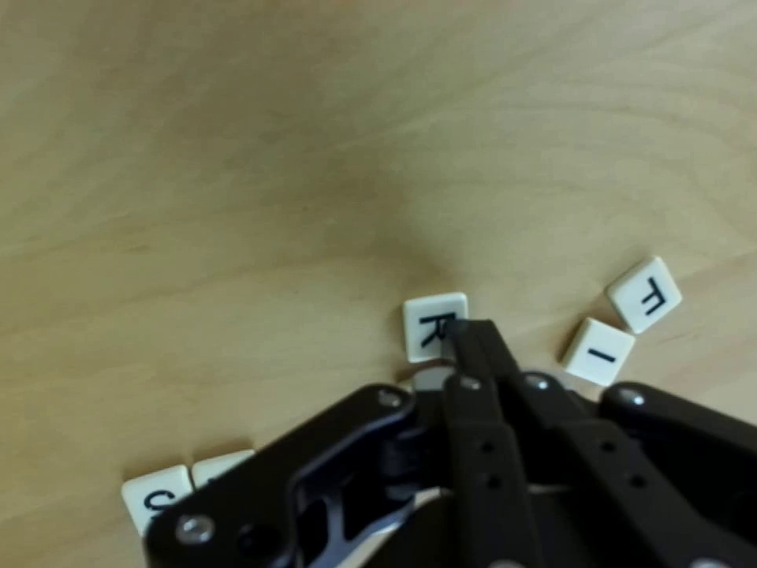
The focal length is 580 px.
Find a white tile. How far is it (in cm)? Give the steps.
Location: (643, 294)
Opposite edges: (619, 312), (671, 275)
Size in the image = sqrt((671 - 619)**2 + (312 - 275)**2) = 64 px
Actual size ~ 2.0 cm
Distance = focal length * actual size / size in the image = 580 * 2.0 / 64 = 18.1 cm
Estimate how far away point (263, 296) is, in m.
0.158
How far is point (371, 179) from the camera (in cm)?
15.5
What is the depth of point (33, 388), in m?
0.153
